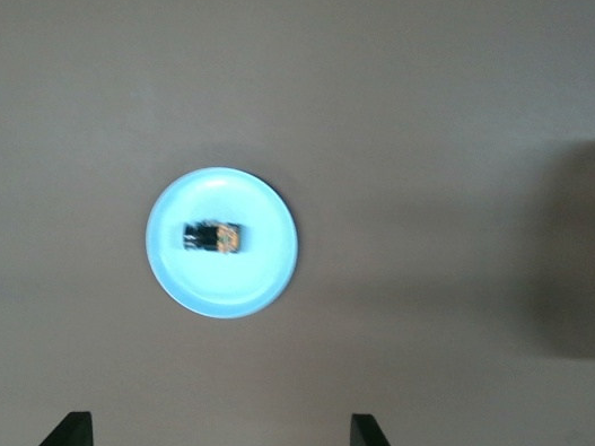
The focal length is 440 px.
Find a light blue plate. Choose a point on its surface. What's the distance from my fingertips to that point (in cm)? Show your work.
Where the fingertips would meet: pixel (222, 437), depth ≈ 16.4 cm
Light blue plate: pixel (217, 285), depth ≈ 56.2 cm
Forward = object depth - fingertip depth = 56.2 - 16.4 = 39.8 cm
Right of the fingertips ≈ -3.1 cm
Down from the fingertips ≈ -4.6 cm
Straight-line distance = sqrt(forward^2 + right^2 + down^2) = sqrt(39.8^2 + (-3.1)^2 + (-4.6)^2) = 40.2 cm
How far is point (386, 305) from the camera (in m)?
0.543
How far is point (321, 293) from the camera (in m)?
0.550
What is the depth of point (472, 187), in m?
0.499
